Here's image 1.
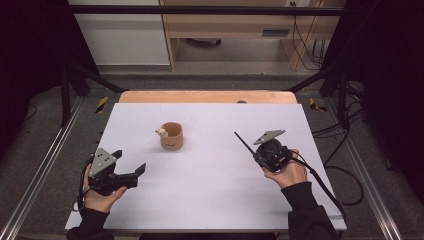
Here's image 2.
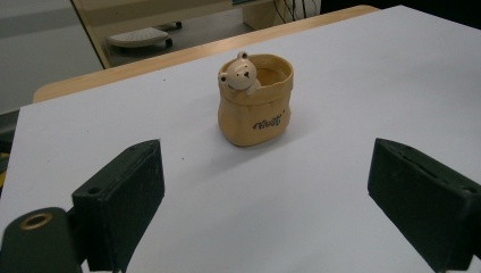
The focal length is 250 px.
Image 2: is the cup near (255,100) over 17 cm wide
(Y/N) N
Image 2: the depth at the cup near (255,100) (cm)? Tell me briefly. The depth of the cup near (255,100) is 23.8 cm.
